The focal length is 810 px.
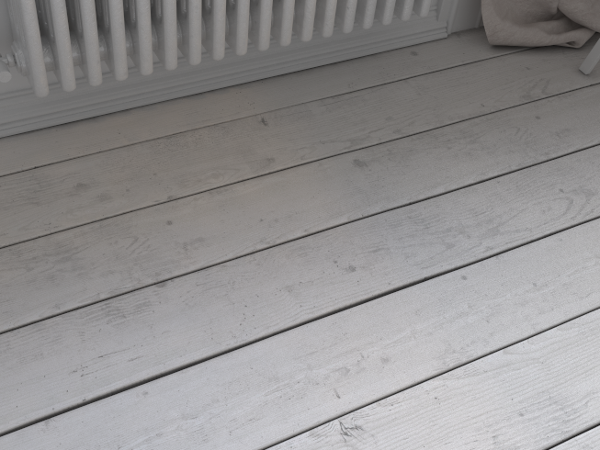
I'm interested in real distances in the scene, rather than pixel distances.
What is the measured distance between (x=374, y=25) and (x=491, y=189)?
0.52 meters

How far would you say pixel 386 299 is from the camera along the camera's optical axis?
136 centimetres

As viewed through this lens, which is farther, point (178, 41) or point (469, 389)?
point (178, 41)

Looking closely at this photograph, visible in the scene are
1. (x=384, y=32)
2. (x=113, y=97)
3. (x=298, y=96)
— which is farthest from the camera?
(x=384, y=32)

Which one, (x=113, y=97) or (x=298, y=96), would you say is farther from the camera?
(x=298, y=96)

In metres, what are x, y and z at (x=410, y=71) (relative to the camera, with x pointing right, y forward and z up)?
(0.25, 1.84, 0.35)

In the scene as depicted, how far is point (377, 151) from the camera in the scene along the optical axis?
5.35ft

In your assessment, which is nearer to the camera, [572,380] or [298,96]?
[572,380]

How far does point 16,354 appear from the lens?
122 centimetres

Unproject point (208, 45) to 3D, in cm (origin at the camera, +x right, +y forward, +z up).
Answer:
(-17, 155, 34)

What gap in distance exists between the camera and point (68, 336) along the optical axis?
125 centimetres

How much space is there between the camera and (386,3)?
1659 millimetres

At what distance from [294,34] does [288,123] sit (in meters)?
0.23

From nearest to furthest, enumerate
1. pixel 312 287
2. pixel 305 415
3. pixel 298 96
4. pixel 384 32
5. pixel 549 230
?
pixel 305 415 < pixel 312 287 < pixel 549 230 < pixel 298 96 < pixel 384 32

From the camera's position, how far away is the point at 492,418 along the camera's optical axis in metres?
1.22

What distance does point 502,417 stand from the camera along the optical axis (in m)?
1.22

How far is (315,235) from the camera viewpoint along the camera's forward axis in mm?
1450

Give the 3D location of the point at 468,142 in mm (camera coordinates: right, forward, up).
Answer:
(347, 1677, 170)

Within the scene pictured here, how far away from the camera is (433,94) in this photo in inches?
70.3

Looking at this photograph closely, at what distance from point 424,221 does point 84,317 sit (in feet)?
2.06

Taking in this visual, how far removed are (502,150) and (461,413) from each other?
2.14 ft

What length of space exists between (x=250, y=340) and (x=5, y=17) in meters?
0.72

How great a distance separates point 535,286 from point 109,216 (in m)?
0.75
